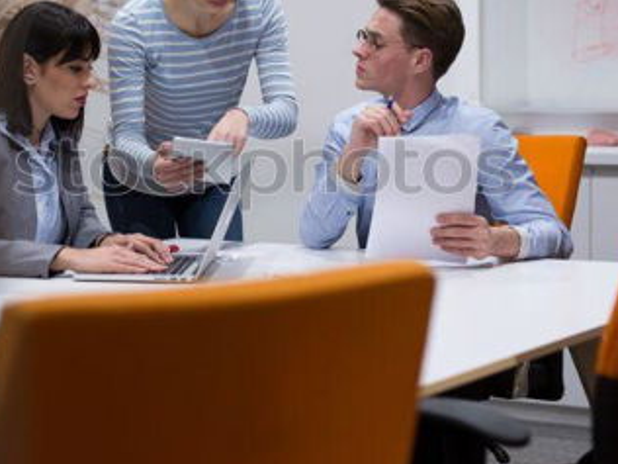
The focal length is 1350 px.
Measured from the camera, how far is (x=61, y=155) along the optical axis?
6.75ft

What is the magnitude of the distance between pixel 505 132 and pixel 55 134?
2.29 ft

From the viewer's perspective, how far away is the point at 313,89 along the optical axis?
341 cm

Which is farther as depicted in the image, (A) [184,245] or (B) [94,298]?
(A) [184,245]

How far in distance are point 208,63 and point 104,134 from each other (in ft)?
0.72

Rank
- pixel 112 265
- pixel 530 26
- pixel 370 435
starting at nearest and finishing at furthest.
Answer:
pixel 370 435 < pixel 112 265 < pixel 530 26

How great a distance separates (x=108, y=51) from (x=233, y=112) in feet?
0.86

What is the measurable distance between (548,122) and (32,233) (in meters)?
1.00

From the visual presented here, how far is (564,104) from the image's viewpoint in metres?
2.18

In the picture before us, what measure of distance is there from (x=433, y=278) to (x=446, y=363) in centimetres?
50

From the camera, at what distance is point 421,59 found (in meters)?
2.07

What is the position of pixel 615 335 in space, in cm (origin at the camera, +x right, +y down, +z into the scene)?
(27, 9, 122)

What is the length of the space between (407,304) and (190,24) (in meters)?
1.56

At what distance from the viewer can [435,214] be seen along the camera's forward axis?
187 centimetres

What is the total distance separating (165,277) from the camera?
1829 mm

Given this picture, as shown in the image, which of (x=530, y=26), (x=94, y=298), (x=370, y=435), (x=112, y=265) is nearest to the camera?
(x=94, y=298)

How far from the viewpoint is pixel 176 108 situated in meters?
2.32

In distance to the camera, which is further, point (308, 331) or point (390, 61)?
point (390, 61)

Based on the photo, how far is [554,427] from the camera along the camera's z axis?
1.71 m

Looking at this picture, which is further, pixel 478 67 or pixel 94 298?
pixel 478 67

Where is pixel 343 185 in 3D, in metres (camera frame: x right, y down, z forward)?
(0.05, -0.07, 2.04)

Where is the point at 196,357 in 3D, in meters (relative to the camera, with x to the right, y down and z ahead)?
(-0.06, 0.07, 0.74)

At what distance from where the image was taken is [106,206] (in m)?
2.30
